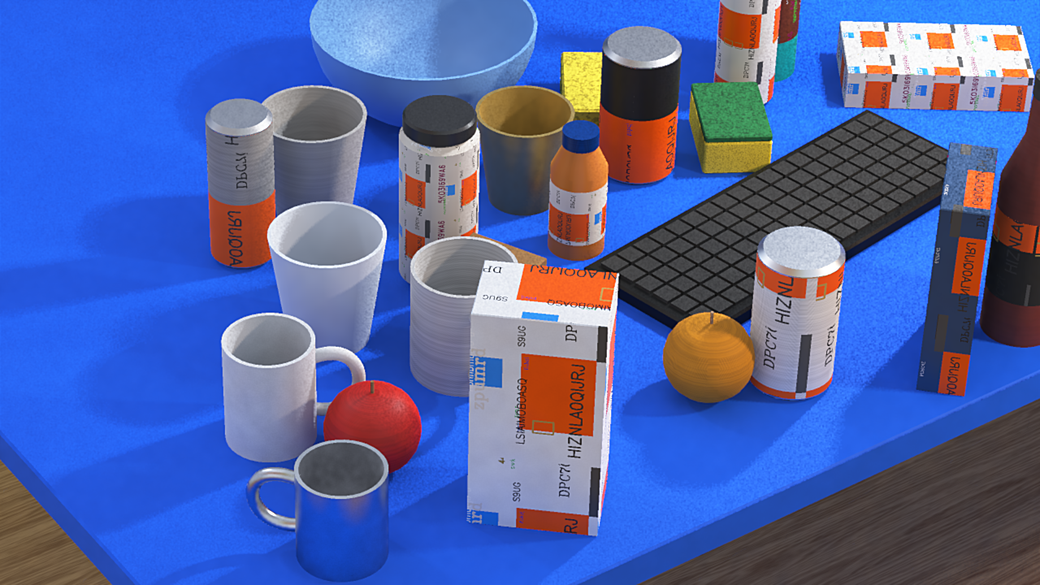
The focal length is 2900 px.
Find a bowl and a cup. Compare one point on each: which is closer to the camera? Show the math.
Bowl: pixel (422, 49), depth ≈ 260.3 cm
Cup: pixel (315, 145), depth ≈ 232.5 cm
Depths: 232.5 < 260.3
Answer: cup
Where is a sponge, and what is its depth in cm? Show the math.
Location: (730, 127)
Edge pixels: (692, 128), (770, 126)
Size in the image = √((770 - 692)² + (128 - 126)²) = 78 px
Real size ≈ 6.8 cm
Distance from the camera = focal length · real size / size in the image = 2900 · 6.8 / 78 = 252.8 cm
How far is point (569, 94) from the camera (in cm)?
251.2
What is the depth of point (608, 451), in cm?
210.9
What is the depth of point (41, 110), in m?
2.53
